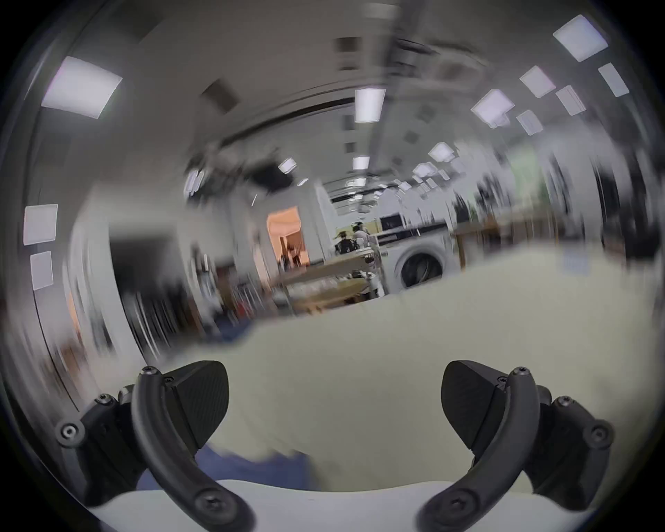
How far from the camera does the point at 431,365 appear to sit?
36.7cm

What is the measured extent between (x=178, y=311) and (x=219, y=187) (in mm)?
3668

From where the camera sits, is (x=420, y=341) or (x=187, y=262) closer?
(x=420, y=341)

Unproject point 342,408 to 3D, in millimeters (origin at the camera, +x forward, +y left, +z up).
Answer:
(331, -19, -287)

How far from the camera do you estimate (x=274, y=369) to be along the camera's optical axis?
0.54 meters

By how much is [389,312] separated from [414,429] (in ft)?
1.68

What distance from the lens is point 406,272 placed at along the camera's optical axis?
146.4cm

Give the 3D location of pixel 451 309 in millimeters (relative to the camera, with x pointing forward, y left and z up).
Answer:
(567, -393, -141)

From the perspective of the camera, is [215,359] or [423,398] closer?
[423,398]

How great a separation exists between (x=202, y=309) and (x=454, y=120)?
965.5cm

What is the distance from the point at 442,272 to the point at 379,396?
137.0 centimetres

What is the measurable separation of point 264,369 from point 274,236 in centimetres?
647.1

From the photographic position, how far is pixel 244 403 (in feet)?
1.29

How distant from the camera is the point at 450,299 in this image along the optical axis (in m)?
0.63

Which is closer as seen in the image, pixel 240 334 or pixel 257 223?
pixel 240 334

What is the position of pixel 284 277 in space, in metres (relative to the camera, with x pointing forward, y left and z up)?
(1.658, 0.413, -0.098)

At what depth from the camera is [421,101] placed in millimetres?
4980

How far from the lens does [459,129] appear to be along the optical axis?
4.78 metres

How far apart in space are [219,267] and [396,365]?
5.59m

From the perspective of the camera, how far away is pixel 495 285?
1.903 ft

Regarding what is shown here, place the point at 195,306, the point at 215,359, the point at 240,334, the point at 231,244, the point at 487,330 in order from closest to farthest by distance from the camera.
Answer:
the point at 487,330 < the point at 215,359 < the point at 240,334 < the point at 195,306 < the point at 231,244

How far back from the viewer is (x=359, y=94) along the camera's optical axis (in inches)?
108.06

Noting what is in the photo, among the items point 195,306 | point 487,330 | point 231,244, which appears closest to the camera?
point 487,330
